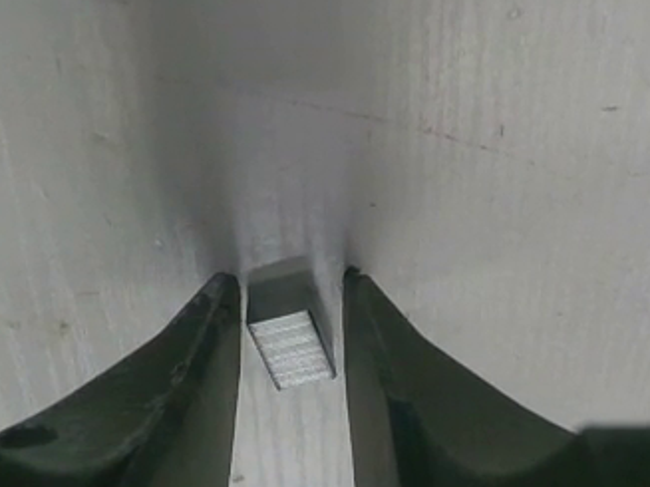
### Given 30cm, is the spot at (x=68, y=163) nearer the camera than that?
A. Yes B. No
A.

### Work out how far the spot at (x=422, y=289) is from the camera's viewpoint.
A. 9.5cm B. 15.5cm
B.

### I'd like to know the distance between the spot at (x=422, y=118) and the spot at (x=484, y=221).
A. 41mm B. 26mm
B.

